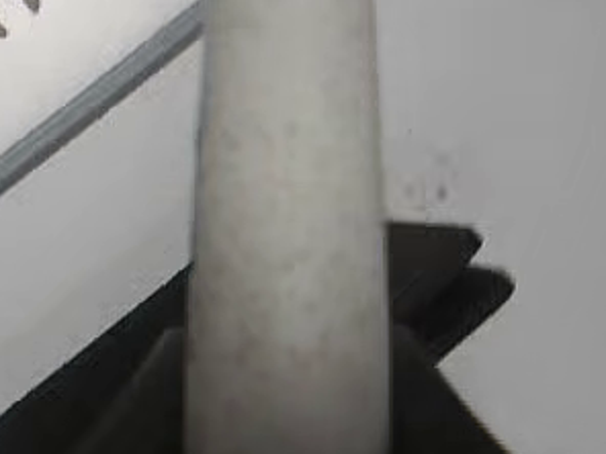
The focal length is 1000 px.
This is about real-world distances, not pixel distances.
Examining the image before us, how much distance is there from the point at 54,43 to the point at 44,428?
0.135 m

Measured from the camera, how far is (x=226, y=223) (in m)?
0.095

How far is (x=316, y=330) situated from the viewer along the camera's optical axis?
0.299 ft

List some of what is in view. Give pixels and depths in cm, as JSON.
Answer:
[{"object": "handle", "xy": [285, 154], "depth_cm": 9.4}]

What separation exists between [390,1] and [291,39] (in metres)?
0.286

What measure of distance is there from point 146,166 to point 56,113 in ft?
0.120

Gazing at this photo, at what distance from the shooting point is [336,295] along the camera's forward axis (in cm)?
9.2

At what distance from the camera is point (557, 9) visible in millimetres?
382

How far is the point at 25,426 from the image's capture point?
0.355 metres

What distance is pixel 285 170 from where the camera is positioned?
0.094 meters

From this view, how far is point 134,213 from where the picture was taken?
1.192 ft

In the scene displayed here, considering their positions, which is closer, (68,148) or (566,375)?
(68,148)

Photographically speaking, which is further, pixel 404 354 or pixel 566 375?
pixel 566 375

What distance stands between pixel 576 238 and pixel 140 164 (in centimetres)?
16.8

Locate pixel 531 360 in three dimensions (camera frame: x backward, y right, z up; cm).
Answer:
(-38.8, 8.8, -5.1)

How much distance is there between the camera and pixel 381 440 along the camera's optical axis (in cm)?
9.4

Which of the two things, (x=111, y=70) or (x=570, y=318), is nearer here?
(x=111, y=70)

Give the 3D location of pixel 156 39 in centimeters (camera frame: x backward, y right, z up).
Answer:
(-35.7, -5.2, 6.7)
